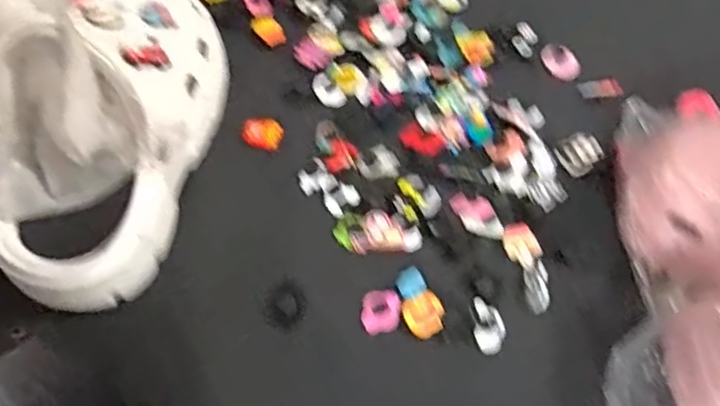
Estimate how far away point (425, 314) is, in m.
0.40
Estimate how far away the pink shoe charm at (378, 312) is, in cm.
40.4
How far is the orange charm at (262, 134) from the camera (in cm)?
46.4
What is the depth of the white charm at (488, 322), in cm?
40.1
